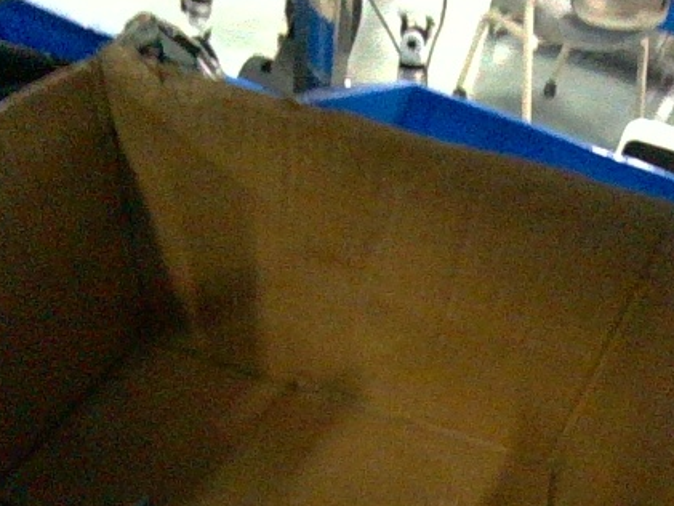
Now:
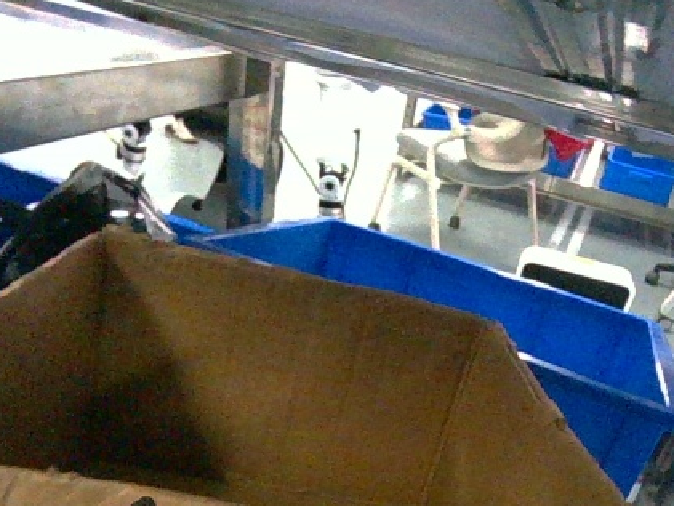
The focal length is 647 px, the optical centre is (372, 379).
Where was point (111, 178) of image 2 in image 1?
[168, 32]
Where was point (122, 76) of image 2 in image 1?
out of view
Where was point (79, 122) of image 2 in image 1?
out of view
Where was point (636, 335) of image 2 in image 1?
out of view
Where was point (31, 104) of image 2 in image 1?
out of view
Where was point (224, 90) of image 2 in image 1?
out of view
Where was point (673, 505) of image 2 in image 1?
out of view
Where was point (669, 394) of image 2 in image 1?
out of view
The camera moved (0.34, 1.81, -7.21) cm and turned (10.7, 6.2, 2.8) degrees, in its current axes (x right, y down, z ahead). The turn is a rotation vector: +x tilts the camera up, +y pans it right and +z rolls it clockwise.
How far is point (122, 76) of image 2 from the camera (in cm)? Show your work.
Match in image 1: out of view, so can't triangulate
Depth by eye ≈ 66.9 cm
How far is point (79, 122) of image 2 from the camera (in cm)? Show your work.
Match in image 1: out of view, so can't triangulate
Depth by eye ≈ 64.3 cm
